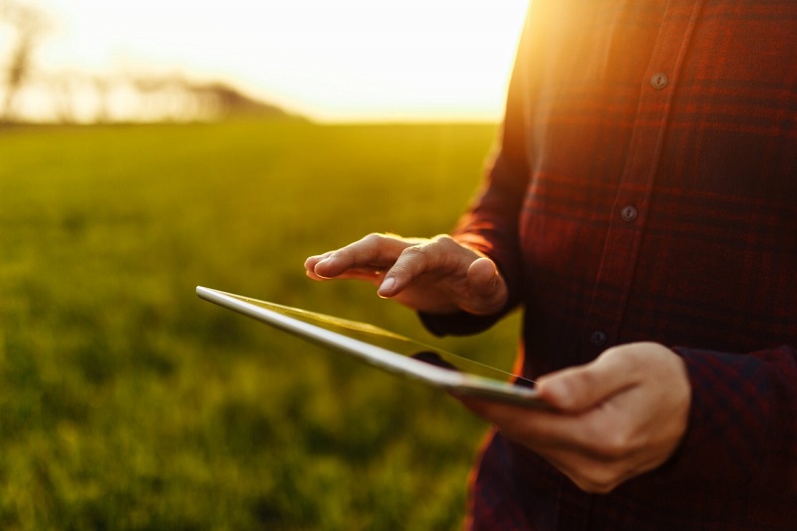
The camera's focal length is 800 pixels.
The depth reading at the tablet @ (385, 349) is 481mm.
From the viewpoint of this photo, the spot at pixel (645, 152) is 646mm away.
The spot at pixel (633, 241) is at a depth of 647mm.
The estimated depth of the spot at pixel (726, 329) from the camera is 615mm.
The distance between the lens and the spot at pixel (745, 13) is 605mm.
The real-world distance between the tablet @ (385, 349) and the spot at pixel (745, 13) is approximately 381mm.
